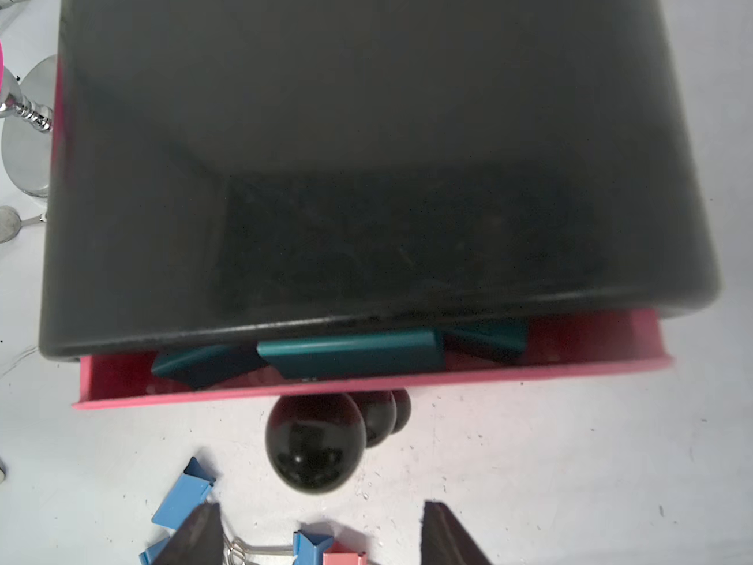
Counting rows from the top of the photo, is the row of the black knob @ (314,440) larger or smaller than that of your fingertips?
smaller
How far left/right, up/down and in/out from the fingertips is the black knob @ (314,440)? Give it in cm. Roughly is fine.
left 0; up 1; forward 2
